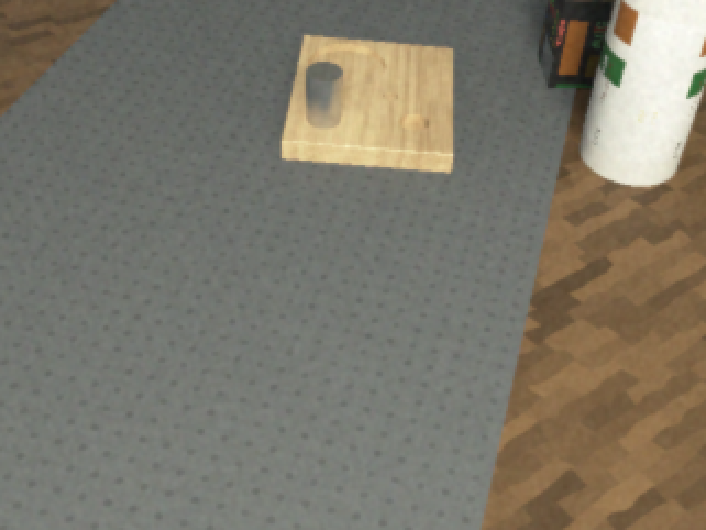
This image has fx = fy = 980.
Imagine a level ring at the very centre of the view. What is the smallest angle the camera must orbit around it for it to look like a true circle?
roughly 47 degrees
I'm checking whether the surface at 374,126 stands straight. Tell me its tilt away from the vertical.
roughly 90 degrees
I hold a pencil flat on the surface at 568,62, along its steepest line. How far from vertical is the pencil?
roughly 0 degrees
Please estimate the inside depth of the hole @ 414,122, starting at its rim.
roughly 0.5 centimetres
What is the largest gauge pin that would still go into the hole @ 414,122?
roughly 1.6 centimetres
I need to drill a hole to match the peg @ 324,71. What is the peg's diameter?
roughly 1.9 centimetres
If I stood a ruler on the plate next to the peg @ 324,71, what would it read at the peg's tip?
roughly 2.9 centimetres
